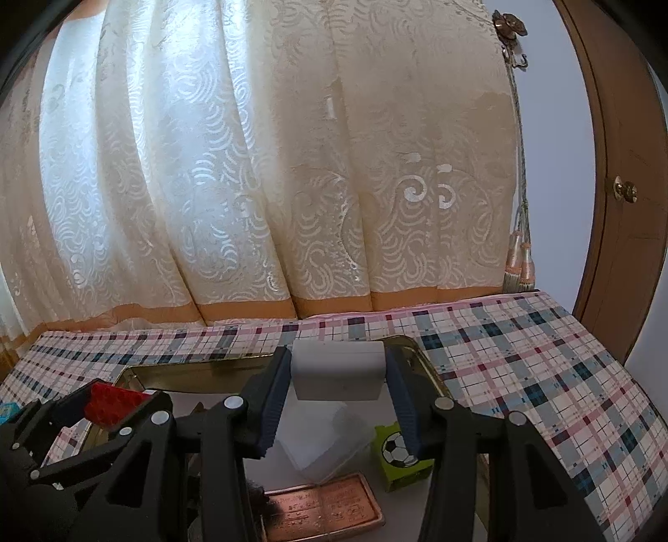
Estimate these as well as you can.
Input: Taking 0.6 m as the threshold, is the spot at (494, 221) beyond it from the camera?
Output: no
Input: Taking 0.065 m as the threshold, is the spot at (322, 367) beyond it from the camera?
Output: yes
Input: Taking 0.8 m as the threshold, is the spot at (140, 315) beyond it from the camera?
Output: no
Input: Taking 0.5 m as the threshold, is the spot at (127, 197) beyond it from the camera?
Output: no
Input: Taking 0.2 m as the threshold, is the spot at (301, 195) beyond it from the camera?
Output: yes
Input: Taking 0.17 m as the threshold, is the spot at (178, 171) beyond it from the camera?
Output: yes
